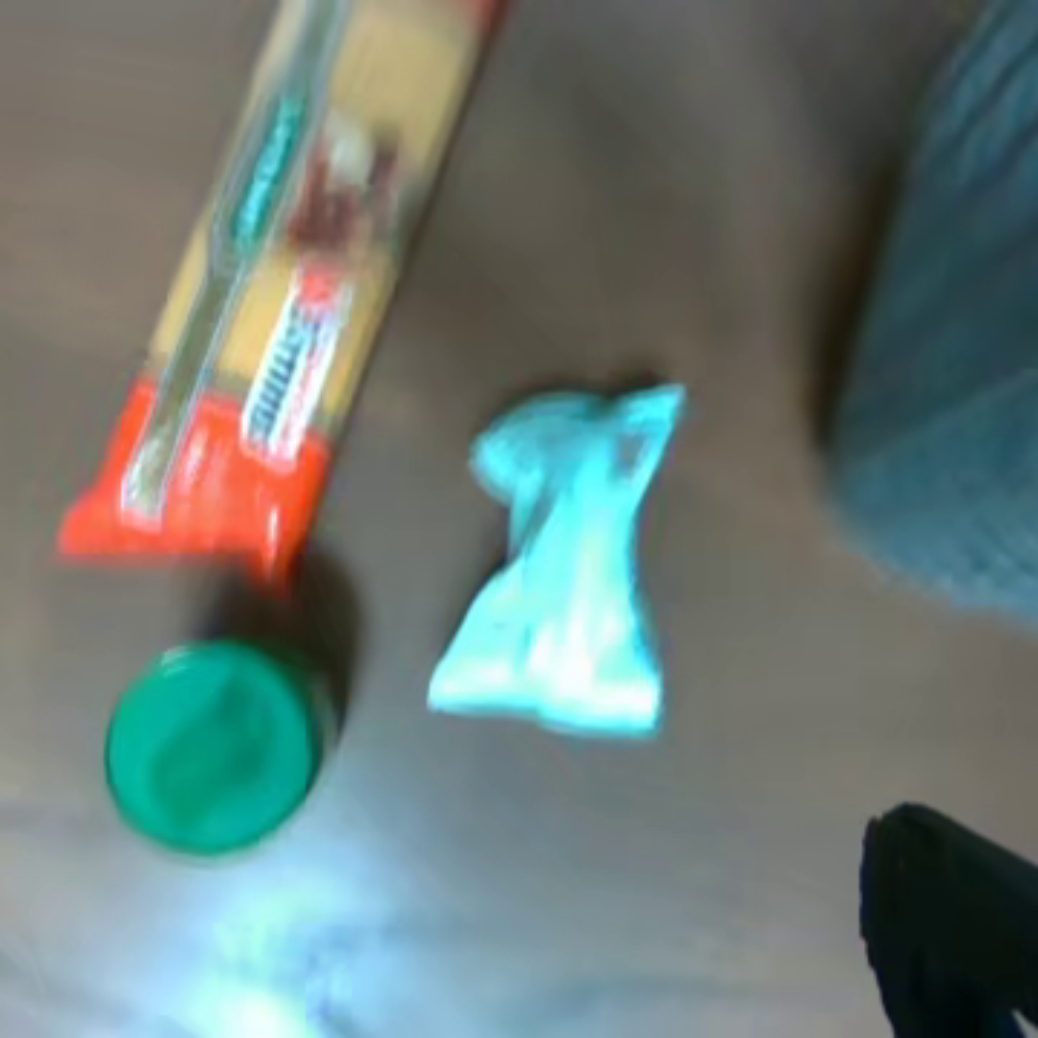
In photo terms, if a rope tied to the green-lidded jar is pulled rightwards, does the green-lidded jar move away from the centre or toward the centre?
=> toward the centre
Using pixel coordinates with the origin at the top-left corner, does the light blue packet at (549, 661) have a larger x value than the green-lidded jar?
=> yes
